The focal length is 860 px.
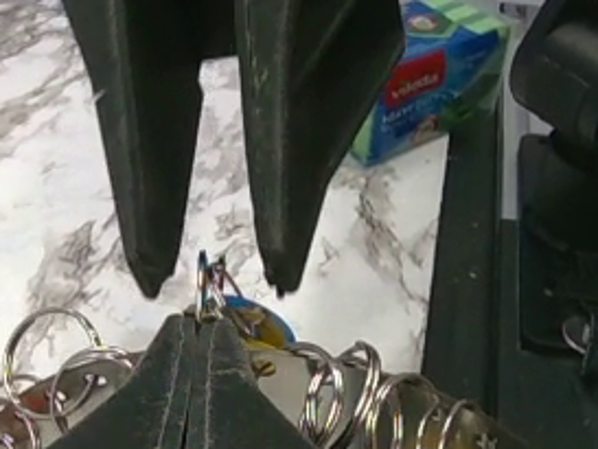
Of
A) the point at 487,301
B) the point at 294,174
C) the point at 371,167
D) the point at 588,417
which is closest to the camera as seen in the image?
the point at 294,174

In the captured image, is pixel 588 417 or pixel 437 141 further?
pixel 437 141

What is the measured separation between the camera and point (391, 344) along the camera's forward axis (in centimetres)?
45.3

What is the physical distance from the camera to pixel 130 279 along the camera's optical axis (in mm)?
484

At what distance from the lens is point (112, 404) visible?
0.10m

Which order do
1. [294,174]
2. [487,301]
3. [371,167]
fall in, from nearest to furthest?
1. [294,174]
2. [487,301]
3. [371,167]

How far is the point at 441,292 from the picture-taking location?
19.36 inches

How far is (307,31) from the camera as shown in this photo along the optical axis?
0.548ft

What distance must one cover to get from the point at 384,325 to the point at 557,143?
0.14 m

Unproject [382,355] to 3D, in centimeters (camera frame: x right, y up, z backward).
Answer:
(4.2, -6.8, -44.8)

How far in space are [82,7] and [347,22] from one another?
0.06 metres

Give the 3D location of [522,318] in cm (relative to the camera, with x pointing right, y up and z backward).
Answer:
(11.8, -5.0, -46.6)

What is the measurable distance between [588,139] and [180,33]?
0.29 m

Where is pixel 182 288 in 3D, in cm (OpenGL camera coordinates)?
(-6.6, -3.6, -48.0)

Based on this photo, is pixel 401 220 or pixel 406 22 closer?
pixel 401 220

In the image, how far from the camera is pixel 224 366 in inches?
4.62

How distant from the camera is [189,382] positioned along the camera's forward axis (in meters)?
0.11

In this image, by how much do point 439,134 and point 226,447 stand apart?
53.4 centimetres

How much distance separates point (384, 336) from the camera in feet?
1.50

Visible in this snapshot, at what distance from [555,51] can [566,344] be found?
149 millimetres

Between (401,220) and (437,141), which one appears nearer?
(401,220)

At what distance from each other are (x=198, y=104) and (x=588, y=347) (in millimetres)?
310

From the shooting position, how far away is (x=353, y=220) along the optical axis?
53.3cm
